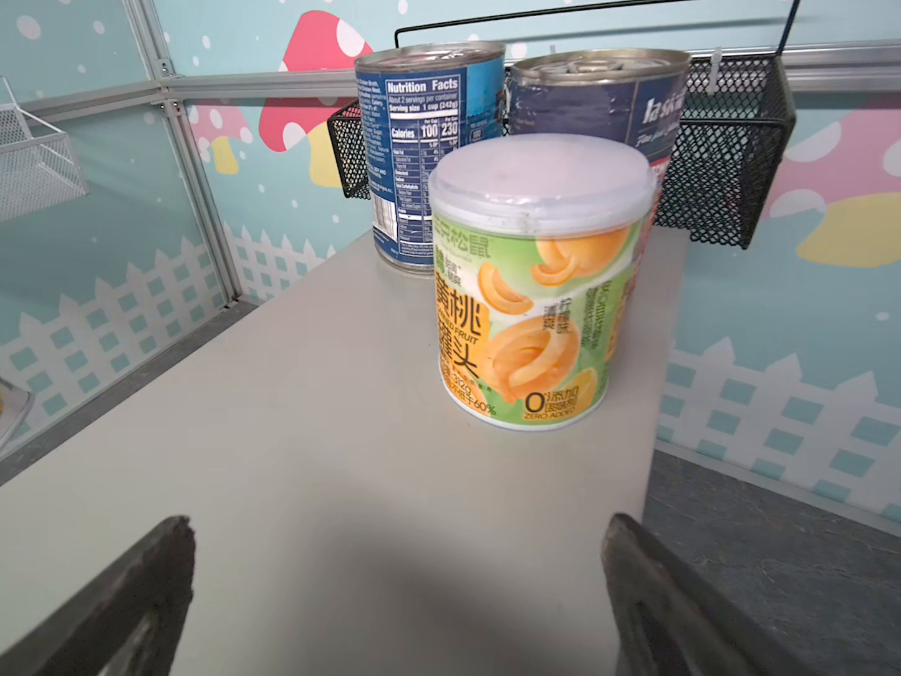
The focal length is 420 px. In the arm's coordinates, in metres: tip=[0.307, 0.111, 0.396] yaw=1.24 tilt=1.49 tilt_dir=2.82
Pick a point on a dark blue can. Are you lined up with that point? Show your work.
Dark blue can: pixel (430, 90)
Spot straight below the gripper: (402, 630)
Offset right in the image ≈ 0.023 m
Offset up in the image ≈ 0.176 m
Image right, in the arm's axes = (cos(yaw), sin(yaw)) = (cos(1.24), sin(1.24)) = (0.325, 0.946)
Image up, in the arm's axes = (-sin(yaw), cos(yaw)) = (-0.946, 0.325)
Move = offset right · image right + offset up · image up = 0.023 · (0.325, 0.946) + 0.176 · (-0.946, 0.325) = (-0.159, 0.079) m
New position = tip + move = (0.307, 0.111) + (-0.159, 0.079) = (0.148, 0.190) m
Length of the move = √((-0.159)² + 0.079²) = 0.178 m
Lined up (within 0.02 m)? 0.178 ≥ 0.02, so no
